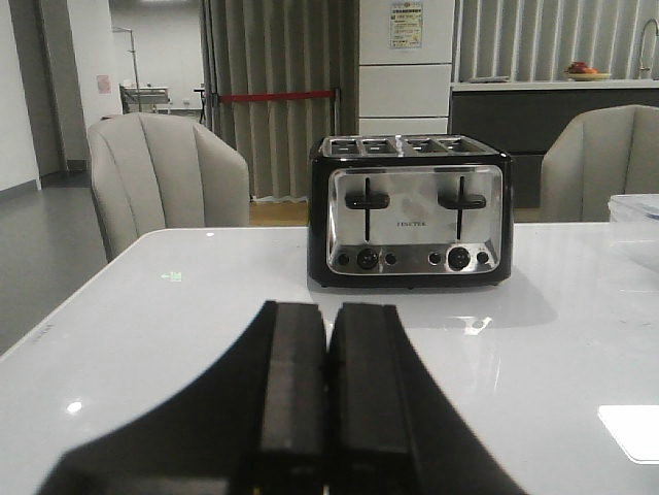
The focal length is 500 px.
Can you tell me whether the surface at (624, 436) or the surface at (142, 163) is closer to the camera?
the surface at (624, 436)
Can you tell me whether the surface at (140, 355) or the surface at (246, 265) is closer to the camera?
the surface at (140, 355)
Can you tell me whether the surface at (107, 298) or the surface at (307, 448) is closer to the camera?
the surface at (307, 448)
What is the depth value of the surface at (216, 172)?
1.638 m
